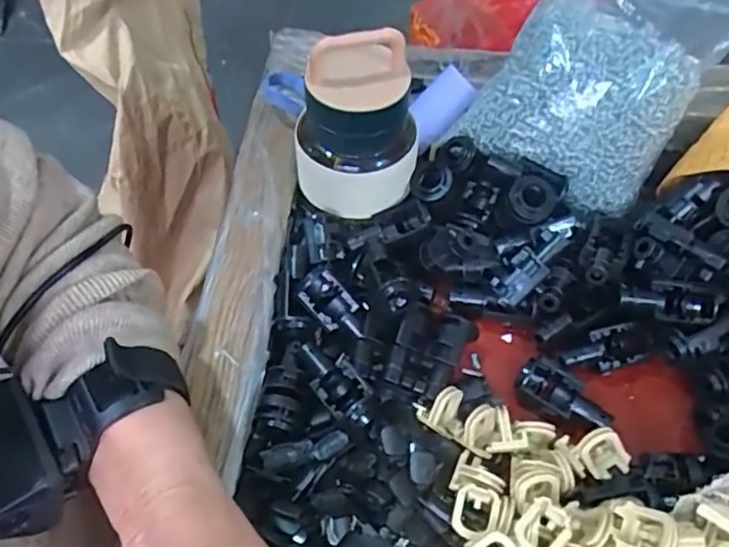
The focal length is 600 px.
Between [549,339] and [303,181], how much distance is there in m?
0.182

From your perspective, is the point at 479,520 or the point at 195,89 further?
the point at 195,89

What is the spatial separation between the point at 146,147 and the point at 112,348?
61.1cm

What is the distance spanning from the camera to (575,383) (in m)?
0.337

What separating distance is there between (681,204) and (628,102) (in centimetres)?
7.3

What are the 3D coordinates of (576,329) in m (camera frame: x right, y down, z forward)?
(0.127, 0.033, 0.357)

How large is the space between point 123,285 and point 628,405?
0.940 feet

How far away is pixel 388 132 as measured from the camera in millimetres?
357

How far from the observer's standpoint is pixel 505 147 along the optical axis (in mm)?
395

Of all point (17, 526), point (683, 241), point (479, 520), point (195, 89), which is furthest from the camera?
point (195, 89)

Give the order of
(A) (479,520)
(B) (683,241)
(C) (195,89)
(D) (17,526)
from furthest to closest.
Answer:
(C) (195,89)
(B) (683,241)
(A) (479,520)
(D) (17,526)

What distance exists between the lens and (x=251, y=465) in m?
0.309

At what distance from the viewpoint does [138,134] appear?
78.3 centimetres

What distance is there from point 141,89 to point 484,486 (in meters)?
0.668

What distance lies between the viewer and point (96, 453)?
0.265 m

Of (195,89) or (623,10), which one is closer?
(623,10)

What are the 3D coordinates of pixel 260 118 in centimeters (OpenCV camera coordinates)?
(-8.0, -11.9, 45.9)

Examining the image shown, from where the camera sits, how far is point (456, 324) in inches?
13.53

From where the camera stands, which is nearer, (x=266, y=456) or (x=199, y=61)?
(x=266, y=456)

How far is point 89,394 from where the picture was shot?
26.6 cm

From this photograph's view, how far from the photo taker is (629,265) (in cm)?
35.5

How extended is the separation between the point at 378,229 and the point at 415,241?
25mm

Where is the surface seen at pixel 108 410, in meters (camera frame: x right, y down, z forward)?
(-0.114, 0.061, 0.266)
